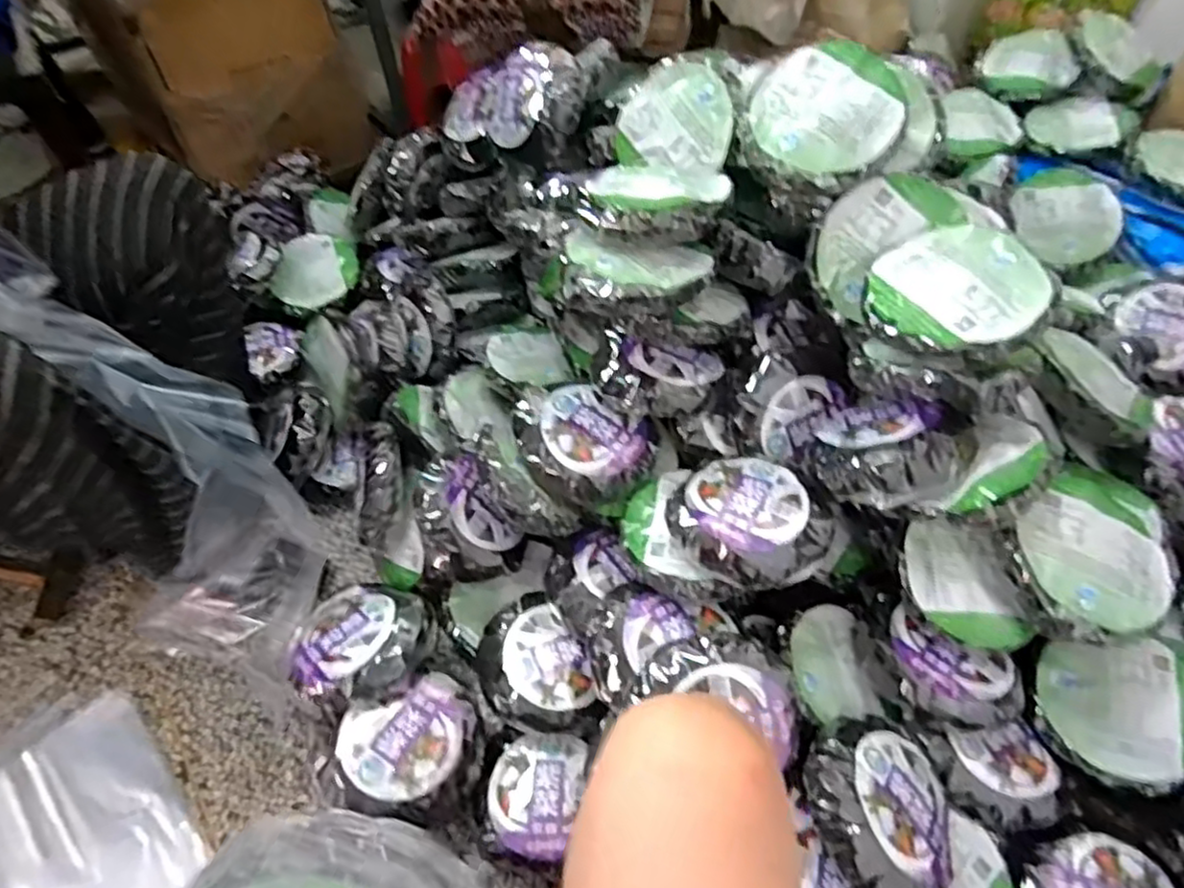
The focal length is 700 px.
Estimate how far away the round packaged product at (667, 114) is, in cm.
83.6
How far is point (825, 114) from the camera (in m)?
0.714
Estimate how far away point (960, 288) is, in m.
0.637
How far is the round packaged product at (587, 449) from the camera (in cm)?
79.8
